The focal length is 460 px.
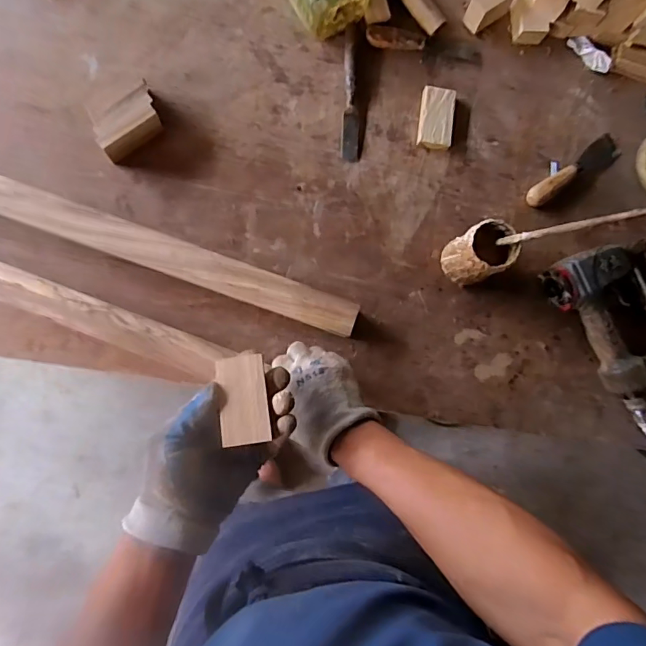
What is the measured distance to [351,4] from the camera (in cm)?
61.1

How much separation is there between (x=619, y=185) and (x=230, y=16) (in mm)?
596

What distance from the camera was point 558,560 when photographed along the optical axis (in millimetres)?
329

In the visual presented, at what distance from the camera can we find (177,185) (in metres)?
0.611

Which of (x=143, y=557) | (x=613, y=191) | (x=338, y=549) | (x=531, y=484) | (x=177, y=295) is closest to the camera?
(x=143, y=557)

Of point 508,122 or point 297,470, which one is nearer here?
point 508,122

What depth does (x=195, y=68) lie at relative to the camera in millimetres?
626

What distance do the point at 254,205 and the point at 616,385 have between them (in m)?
0.545

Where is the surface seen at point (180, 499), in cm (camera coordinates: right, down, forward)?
(-12.5, 15.4, 39.6)

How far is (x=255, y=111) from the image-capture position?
63.1 centimetres

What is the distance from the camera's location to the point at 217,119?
620 mm

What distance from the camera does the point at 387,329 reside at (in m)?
0.626

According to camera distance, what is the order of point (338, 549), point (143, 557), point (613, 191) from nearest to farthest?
point (143, 557), point (338, 549), point (613, 191)

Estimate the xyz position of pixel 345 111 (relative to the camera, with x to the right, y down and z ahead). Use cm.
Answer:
(2.9, -29.1, 63.5)

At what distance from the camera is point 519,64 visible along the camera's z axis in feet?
2.220

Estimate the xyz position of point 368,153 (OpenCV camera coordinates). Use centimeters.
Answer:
(6.3, -23.7, 64.5)

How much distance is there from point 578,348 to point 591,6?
1.517 ft

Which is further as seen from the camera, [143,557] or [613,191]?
[613,191]

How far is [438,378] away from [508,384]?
0.102 meters

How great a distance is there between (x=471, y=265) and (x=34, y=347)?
1.808 ft

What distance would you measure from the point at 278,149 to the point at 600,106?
0.480 meters

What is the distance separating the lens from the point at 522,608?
0.333 meters

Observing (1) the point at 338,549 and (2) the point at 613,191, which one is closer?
(1) the point at 338,549
